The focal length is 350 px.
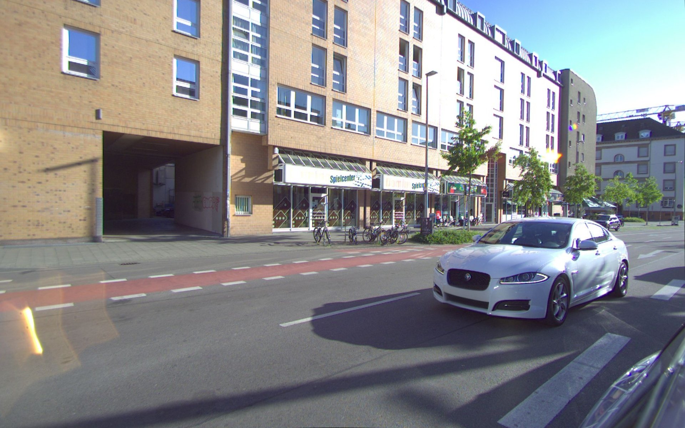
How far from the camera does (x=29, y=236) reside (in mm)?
12717

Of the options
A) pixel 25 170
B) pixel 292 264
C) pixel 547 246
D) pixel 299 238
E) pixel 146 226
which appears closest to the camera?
pixel 547 246

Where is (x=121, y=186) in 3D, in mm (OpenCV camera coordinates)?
(-17559, -1848, 28686)

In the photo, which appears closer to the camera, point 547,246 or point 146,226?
point 547,246

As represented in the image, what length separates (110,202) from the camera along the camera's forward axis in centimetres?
2587

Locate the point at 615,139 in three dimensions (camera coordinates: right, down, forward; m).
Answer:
(55.59, -13.53, 70.87)

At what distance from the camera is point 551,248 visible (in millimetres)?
5299

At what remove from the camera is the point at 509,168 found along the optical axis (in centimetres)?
3685

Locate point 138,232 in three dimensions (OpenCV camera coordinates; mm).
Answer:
(-9522, 1022, 16915)

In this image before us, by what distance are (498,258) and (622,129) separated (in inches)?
3403

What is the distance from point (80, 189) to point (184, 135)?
4573mm

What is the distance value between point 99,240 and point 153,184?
2408cm

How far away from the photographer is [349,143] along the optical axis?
22543 millimetres

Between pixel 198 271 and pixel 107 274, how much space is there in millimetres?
2032

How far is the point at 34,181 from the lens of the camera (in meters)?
12.8

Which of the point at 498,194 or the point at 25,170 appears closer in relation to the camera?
the point at 25,170

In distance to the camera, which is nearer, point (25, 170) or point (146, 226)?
point (25, 170)

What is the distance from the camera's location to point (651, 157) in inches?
2661

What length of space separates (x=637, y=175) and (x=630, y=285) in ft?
267

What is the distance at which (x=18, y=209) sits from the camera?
492 inches

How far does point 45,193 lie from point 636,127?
92224 mm

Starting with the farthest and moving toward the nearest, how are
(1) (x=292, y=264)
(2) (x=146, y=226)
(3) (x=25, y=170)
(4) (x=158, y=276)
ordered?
1. (2) (x=146, y=226)
2. (3) (x=25, y=170)
3. (1) (x=292, y=264)
4. (4) (x=158, y=276)

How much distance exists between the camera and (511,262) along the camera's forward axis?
4.89 m
